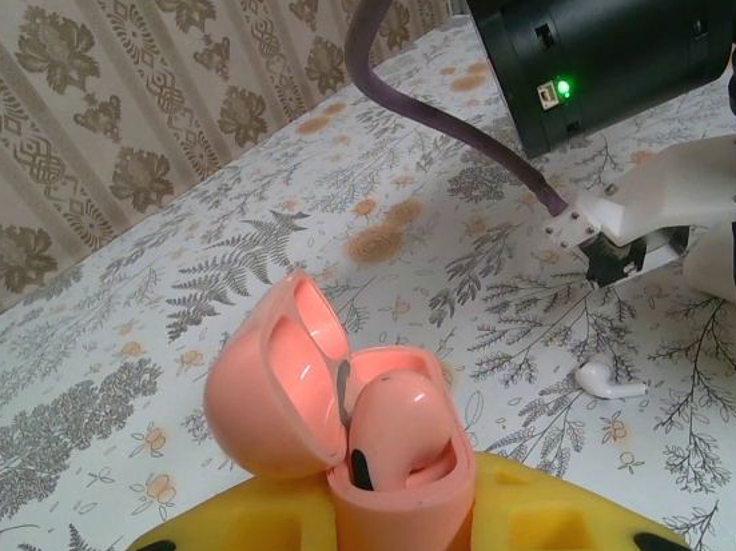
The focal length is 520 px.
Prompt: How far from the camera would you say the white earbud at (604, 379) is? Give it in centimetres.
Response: 24.5 cm

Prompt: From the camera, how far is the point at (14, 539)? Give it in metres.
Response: 0.287 m

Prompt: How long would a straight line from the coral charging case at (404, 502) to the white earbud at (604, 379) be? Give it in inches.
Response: 8.3 in

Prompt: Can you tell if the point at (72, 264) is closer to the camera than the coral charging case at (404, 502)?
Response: no

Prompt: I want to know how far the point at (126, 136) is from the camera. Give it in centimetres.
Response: 55.2 cm

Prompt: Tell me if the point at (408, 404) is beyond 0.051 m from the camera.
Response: yes

